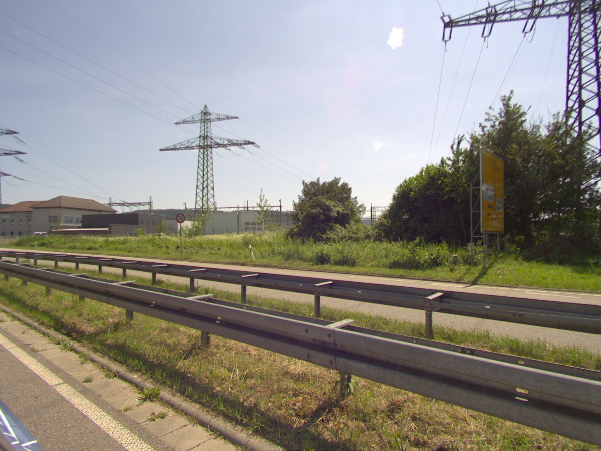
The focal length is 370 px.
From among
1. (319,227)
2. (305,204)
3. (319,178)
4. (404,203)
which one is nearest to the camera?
(404,203)

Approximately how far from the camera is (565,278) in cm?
1354

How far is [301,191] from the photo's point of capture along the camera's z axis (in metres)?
35.6

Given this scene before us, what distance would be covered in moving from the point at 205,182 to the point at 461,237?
48.3 meters

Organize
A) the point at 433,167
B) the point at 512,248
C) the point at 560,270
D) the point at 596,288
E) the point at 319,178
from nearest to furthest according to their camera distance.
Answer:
the point at 596,288, the point at 560,270, the point at 512,248, the point at 433,167, the point at 319,178

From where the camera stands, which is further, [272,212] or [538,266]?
[272,212]

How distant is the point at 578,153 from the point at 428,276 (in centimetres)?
1201

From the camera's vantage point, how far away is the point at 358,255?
19.2 m

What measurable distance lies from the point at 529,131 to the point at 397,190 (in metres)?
8.98

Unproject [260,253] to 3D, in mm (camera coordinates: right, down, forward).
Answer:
(-2765, 1841, 25607)

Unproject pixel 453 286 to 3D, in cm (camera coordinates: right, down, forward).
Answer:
(523, 204, 1289)

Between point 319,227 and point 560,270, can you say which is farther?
point 319,227

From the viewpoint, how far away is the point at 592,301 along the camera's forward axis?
1002 cm

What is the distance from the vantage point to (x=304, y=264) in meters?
20.3

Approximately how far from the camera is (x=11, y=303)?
7.53 m

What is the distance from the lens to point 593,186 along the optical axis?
779 inches

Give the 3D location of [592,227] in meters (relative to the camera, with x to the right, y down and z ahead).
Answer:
(14.62, 0.09, 18.92)

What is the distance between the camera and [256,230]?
40104 mm

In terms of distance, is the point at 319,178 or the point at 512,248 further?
the point at 319,178

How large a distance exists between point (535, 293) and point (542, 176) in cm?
1154

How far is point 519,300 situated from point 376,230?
620 inches

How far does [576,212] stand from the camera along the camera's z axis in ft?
69.3

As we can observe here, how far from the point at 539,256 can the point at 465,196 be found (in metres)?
5.40
